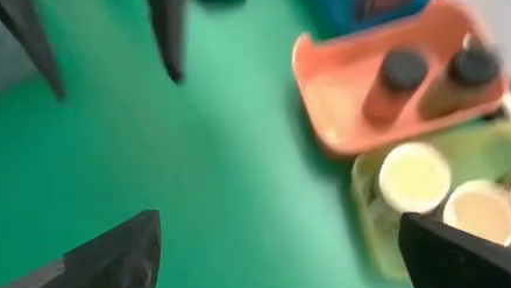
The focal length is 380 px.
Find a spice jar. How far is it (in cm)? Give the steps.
Location: (402, 74)
Edges: (376, 77), (412, 95)
Apparent span = √((412 − 376)² + (95 − 77)²) = 40 px
Real span ≈ 4.1 cm
Depth = focal length × real span / apparent span = 380 × 4.1 / 40 = 38.9 cm
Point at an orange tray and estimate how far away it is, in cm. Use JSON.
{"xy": [334, 65], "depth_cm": 47.9}
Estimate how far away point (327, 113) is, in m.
0.475
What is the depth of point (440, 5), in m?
0.430
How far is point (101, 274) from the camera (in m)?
0.070
